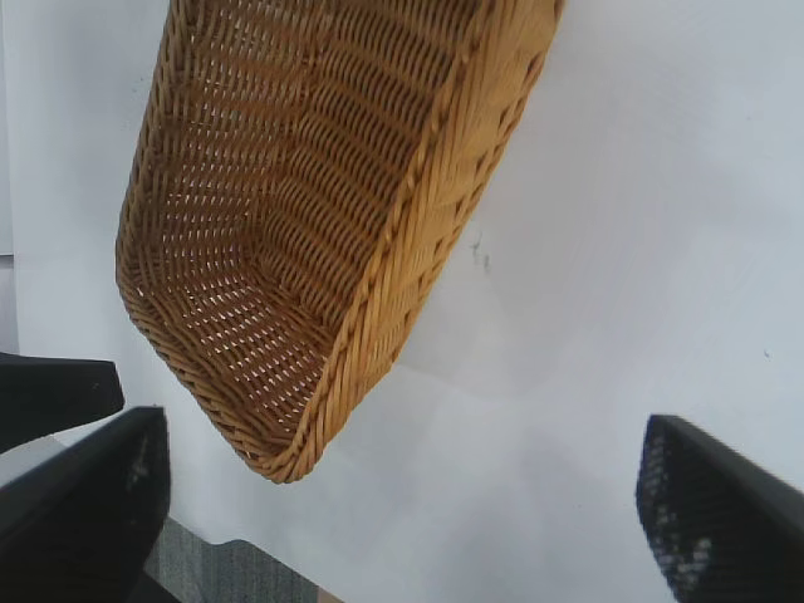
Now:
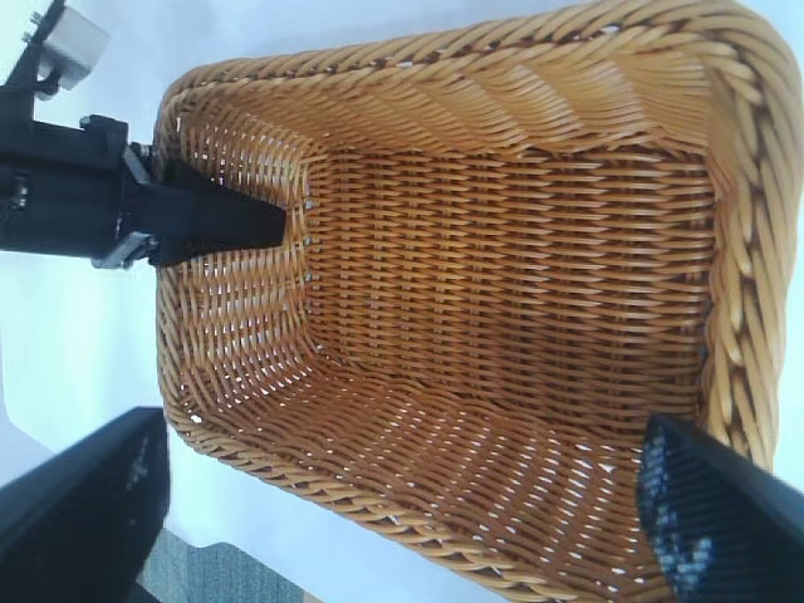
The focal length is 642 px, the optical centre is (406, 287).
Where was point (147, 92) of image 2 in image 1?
hidden
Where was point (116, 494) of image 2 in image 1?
on the gripper
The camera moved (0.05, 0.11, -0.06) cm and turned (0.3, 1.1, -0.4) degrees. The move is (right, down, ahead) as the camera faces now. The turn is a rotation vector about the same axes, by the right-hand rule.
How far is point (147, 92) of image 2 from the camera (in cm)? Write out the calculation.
In image 1: hidden, so can't triangulate
Depth by eye: about 46.0 cm
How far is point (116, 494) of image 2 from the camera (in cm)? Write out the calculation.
In image 1: it moves with the camera, so can't triangulate
Depth by eye: about 10.0 cm
